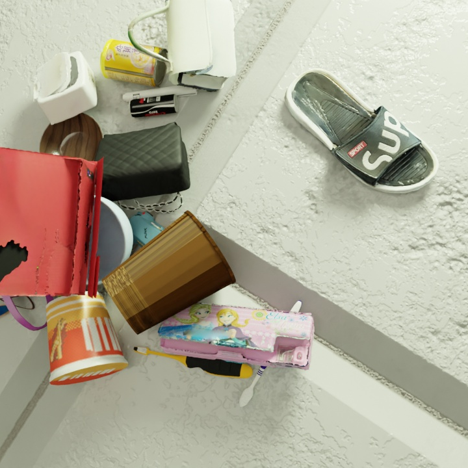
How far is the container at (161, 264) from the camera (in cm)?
90.7
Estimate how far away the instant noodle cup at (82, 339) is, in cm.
95.5
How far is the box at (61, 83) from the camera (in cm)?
102.7
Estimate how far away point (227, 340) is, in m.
0.87
